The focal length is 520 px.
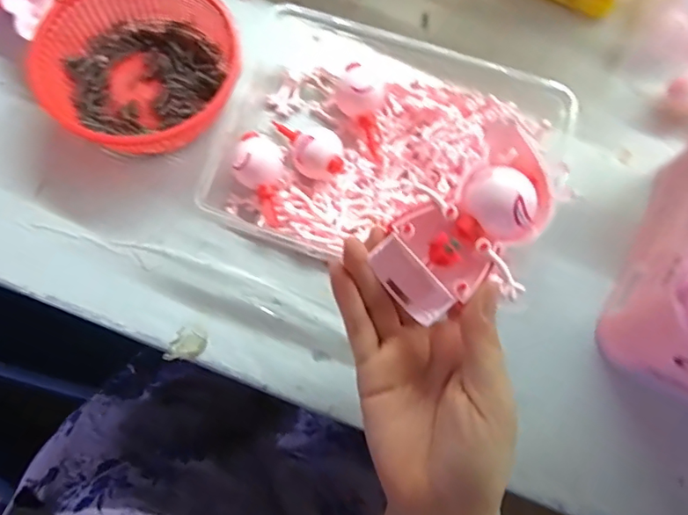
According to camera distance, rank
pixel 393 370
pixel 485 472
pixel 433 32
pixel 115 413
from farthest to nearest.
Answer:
pixel 115 413, pixel 433 32, pixel 393 370, pixel 485 472

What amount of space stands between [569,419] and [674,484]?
68 millimetres

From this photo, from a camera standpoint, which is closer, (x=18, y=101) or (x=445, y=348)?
(x=445, y=348)

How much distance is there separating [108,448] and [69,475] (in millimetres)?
40

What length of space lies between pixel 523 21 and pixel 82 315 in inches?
16.23

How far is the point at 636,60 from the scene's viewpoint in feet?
1.35

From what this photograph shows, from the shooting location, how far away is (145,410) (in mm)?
558

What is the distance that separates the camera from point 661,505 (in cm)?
33.6

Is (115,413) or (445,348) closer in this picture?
(445,348)

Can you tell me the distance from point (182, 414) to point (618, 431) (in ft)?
1.36

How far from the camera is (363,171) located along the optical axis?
37.2cm

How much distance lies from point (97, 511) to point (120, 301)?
0.612 feet

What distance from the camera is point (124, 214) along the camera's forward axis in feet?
1.18

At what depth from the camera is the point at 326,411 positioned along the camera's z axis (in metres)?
0.33

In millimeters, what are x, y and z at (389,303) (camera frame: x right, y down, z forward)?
(23, 24, 277)

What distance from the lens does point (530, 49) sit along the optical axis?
437 millimetres

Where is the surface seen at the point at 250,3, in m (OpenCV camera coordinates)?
(-0.077, -0.206, 0.417)

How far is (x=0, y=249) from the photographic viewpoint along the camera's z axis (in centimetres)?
34.3

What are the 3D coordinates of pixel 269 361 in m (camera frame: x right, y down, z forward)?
(-0.049, 0.068, 0.339)

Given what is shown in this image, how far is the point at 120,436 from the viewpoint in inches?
20.73

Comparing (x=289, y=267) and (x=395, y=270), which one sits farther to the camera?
(x=289, y=267)

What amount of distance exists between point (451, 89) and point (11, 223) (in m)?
0.32

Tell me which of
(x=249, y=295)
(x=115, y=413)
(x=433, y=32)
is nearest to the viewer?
(x=249, y=295)
